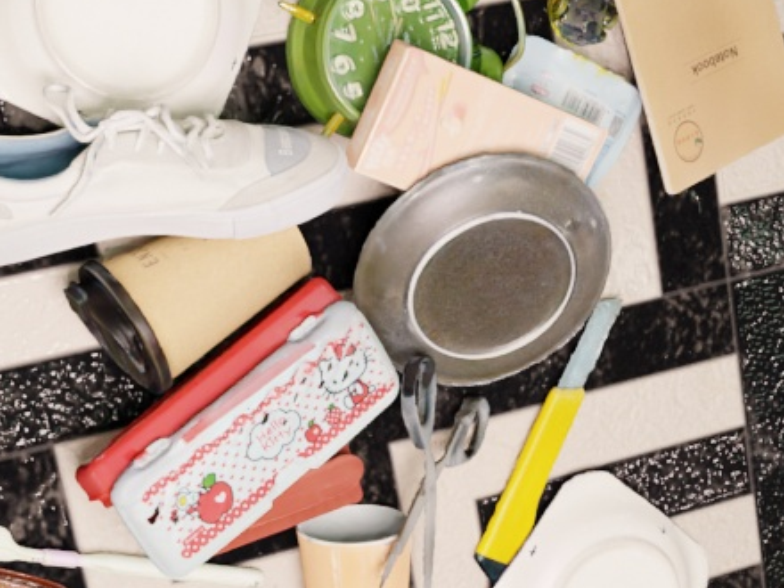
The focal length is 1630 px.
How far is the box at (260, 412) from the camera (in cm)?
102.8
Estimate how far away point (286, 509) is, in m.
1.037
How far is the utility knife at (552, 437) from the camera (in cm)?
116.6
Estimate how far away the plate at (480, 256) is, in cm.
106.8
